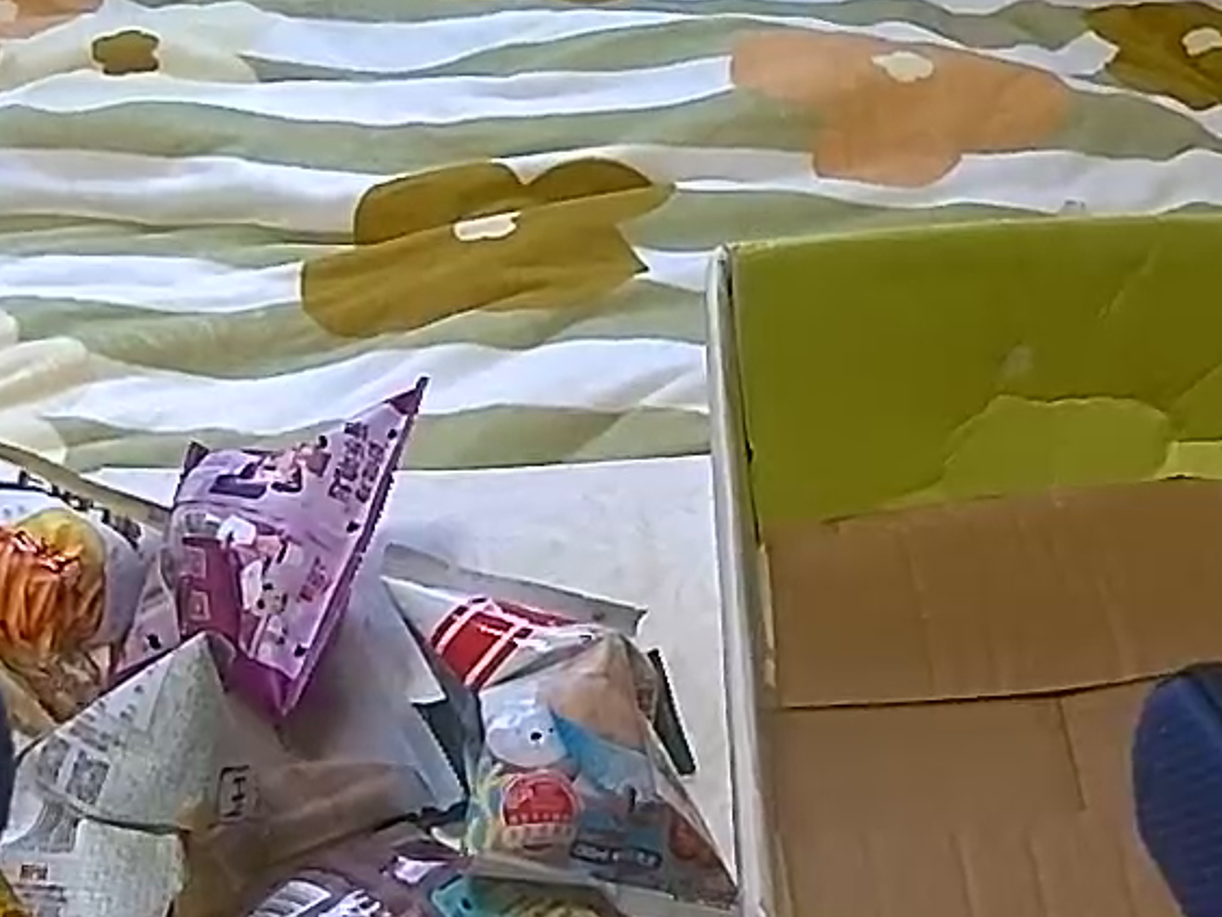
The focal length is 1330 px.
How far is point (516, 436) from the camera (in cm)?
85.2
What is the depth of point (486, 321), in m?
0.95
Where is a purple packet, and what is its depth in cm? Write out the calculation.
Location: (265, 536)
Endpoints: (174, 497), (366, 559)
Apparent size = √((366 − 174)² + (559 − 497)²) = 202 px
Real size ≈ 7.3 cm
Distance = focal length × real size ÷ apparent size = 1330 × 7.3 ÷ 202 = 48.1 cm
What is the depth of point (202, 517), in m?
0.45
